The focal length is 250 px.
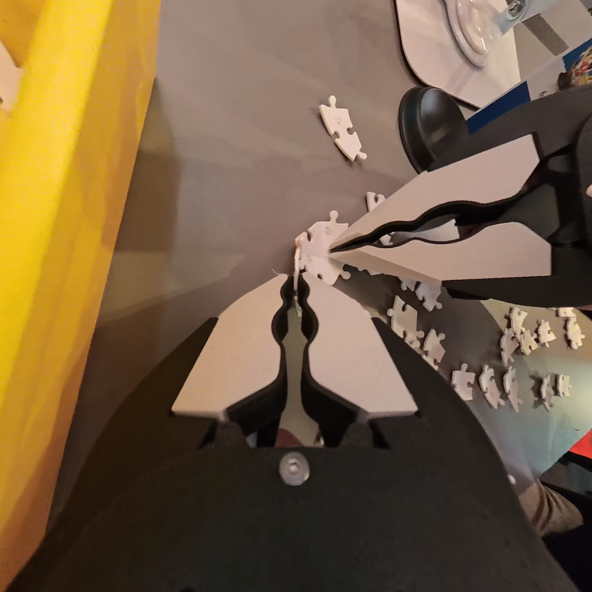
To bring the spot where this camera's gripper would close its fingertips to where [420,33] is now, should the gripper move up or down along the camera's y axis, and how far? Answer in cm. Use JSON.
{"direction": "up", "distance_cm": 22.7}

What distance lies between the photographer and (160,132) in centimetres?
12.2

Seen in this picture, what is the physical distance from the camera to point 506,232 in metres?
0.11

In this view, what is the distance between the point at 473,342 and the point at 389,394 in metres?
0.22

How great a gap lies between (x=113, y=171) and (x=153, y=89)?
0.248 feet

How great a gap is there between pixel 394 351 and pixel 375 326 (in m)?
0.01

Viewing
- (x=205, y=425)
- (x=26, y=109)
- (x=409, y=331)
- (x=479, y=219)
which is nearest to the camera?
(x=26, y=109)

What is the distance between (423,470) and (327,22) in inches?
10.37

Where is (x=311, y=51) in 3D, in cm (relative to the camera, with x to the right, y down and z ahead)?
(1.1, -16.7, 16.9)

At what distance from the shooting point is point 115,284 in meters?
0.11

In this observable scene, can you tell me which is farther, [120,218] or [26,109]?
[120,218]

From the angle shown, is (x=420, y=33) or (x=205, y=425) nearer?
(x=205, y=425)

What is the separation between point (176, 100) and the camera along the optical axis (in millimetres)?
126

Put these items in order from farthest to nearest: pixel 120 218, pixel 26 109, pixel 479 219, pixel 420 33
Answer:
1. pixel 420 33
2. pixel 479 219
3. pixel 120 218
4. pixel 26 109

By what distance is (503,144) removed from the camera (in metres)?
0.11

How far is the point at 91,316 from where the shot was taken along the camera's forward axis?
0.306 feet

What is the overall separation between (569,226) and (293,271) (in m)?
0.12

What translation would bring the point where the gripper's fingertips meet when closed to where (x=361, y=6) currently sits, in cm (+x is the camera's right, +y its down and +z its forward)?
(5.2, -21.8, 5.3)

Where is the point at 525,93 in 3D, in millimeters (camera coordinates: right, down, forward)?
(195, -172, 211)

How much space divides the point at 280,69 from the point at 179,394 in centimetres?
19.2

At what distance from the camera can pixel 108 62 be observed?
5.3cm

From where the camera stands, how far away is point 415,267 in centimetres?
12.9

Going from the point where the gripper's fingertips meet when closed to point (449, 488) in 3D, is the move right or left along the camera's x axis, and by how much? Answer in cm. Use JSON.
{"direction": "right", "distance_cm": 2.8}

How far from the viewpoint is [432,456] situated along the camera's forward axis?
54 millimetres

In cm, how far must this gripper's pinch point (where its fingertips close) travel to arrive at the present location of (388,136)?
15.0

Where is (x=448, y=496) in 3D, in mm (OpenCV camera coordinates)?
(28, 36, 45)
